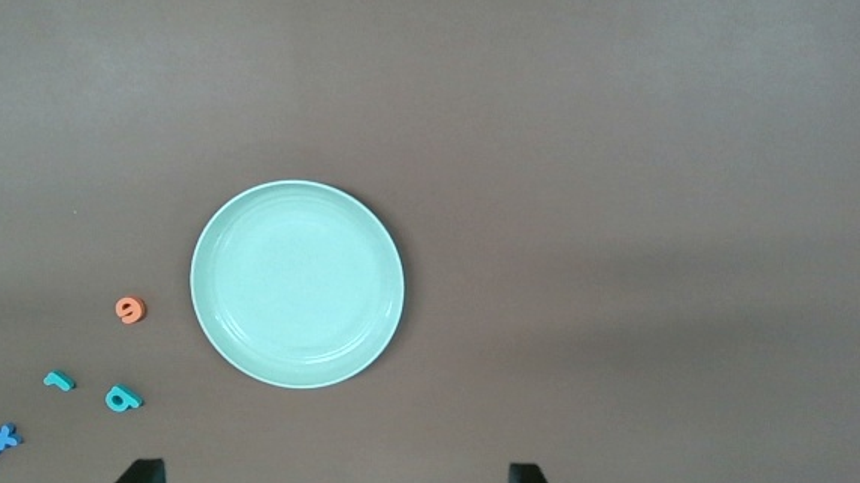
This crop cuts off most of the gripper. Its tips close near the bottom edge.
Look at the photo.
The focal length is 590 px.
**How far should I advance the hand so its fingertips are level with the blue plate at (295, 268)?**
0.396 metres

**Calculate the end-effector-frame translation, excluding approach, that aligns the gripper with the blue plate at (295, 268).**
left by 0.067 metres / up by 0.010 metres

